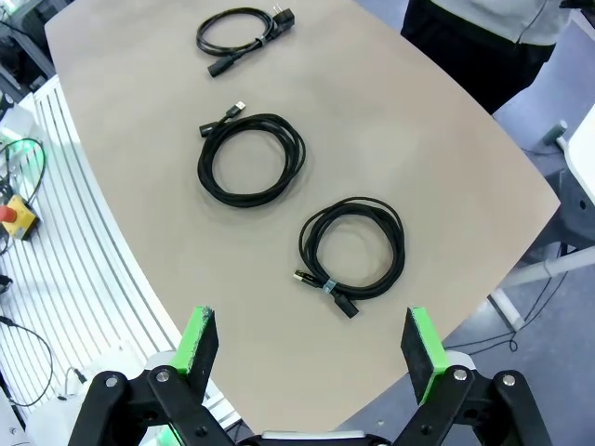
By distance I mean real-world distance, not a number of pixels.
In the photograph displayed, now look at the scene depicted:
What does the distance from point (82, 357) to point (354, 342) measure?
547mm

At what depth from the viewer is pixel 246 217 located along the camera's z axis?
458 mm

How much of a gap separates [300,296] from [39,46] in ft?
7.07

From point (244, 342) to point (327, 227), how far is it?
0.19m

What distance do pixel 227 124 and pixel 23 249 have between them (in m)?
0.61

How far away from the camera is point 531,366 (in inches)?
45.84

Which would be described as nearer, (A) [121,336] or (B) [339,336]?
(B) [339,336]

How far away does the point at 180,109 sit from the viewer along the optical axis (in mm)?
512

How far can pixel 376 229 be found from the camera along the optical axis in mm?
447

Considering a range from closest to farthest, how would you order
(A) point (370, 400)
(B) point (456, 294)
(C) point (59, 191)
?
(A) point (370, 400) → (B) point (456, 294) → (C) point (59, 191)

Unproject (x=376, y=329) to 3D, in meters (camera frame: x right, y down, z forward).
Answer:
(0.100, 0.130, 0.413)

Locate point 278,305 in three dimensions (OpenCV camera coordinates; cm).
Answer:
(-2.7, 9.8, 42.5)

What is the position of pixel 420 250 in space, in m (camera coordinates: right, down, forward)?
(0.167, 0.029, 0.438)

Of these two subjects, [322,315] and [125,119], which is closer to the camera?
[322,315]

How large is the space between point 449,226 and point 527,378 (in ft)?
4.20

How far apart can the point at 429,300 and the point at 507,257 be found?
0.477ft

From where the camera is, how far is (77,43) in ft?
1.94

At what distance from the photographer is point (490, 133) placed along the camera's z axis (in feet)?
1.58

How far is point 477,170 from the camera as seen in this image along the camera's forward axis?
466 mm

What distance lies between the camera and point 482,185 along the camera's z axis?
18.10 inches

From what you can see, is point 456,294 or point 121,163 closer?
point 456,294

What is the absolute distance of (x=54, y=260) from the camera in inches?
23.78

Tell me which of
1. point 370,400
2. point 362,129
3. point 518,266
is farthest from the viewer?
point 518,266
